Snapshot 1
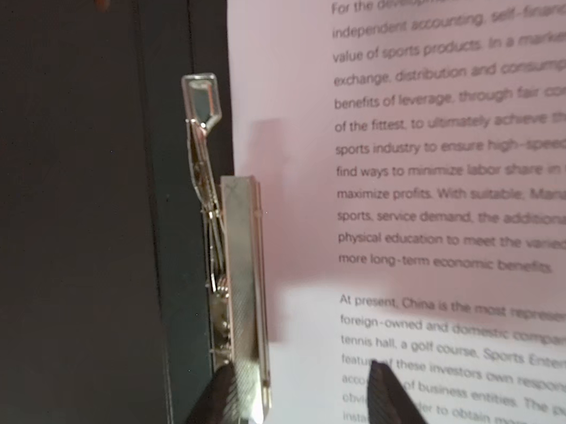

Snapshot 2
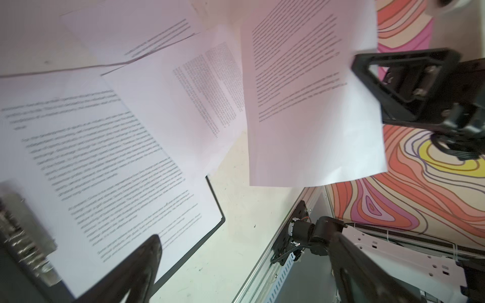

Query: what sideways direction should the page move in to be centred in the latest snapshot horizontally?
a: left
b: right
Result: b
